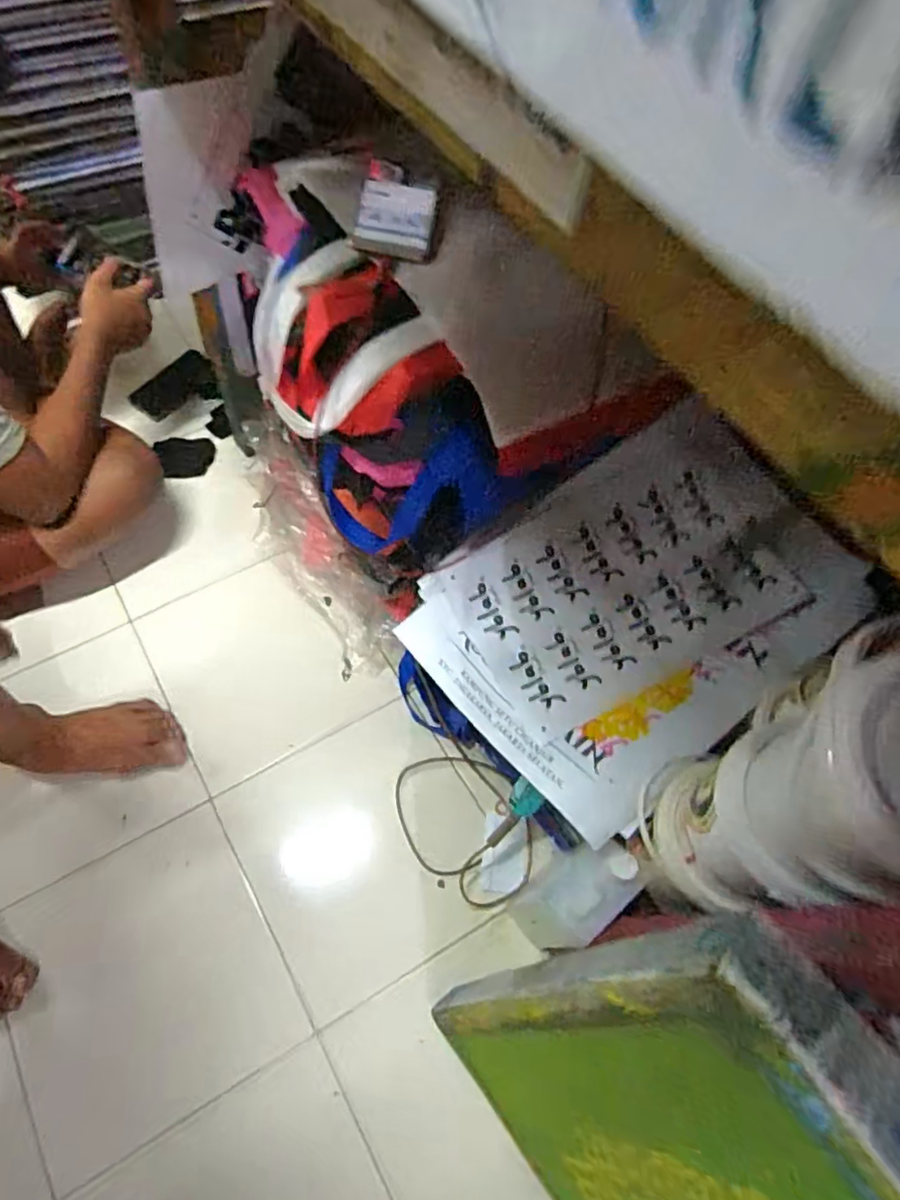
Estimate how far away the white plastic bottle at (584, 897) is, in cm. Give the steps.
Endpoints: (623, 847), (531, 944)
Real size ≈ 14.0 cm
Size in pixels = √((623 − 531)² + (944 − 847)²) = 134 px
Focal length ≈ 620 px
Distance from the camera = focal length × real size ÷ size in pixels = 620 × 14.0 ÷ 134 = 64.8 cm
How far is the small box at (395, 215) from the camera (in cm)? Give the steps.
Endpoints: (357, 211), (436, 227)
Real size ≈ 7.9 cm
Size in pixels = √((436 − 357)² + (227 − 211)²) = 81 px
Distance from the camera = focal length × real size ÷ size in pixels = 620 × 7.9 ÷ 81 = 60.5 cm
